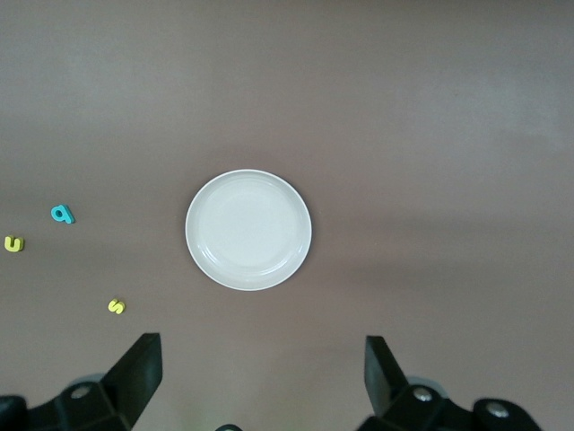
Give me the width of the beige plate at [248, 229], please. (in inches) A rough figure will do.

approximately 8 inches

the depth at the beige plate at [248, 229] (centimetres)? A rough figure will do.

approximately 57 centimetres

